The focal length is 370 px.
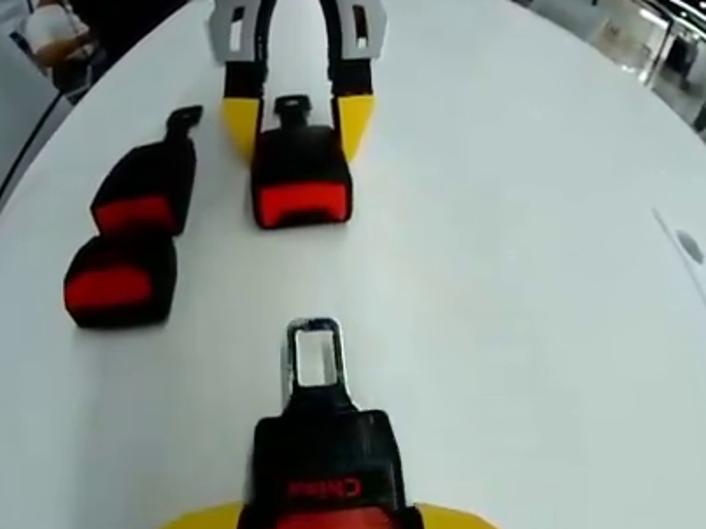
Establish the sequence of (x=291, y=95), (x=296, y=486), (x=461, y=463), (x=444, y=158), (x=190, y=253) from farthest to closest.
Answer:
(x=291, y=95), (x=444, y=158), (x=190, y=253), (x=461, y=463), (x=296, y=486)

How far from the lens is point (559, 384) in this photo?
158mm

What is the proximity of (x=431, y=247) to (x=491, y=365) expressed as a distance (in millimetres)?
72

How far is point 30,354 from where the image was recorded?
137 millimetres

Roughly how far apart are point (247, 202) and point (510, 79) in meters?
0.392

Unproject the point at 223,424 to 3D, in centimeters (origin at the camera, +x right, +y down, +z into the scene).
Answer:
(-5.2, 6.3, 13.2)

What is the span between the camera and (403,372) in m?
0.155

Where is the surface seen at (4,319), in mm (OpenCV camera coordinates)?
(-206, 22, 146)

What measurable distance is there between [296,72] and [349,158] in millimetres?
179

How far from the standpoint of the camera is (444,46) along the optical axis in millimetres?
459

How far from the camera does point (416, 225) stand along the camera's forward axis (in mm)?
212

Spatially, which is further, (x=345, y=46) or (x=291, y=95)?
(x=291, y=95)

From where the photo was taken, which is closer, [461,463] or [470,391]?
[461,463]

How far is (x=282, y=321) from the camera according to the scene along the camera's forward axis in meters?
0.164

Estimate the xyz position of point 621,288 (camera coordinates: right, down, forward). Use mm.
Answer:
(184, 7, 206)

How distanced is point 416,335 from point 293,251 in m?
0.075

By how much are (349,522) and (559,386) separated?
0.124 meters

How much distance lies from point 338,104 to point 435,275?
11.5cm

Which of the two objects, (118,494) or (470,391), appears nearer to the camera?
(118,494)

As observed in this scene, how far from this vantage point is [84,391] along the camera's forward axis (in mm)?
131

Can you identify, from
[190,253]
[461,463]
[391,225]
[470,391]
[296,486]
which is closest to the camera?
[296,486]

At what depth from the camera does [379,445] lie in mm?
111

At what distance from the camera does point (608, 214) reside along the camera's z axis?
0.838ft
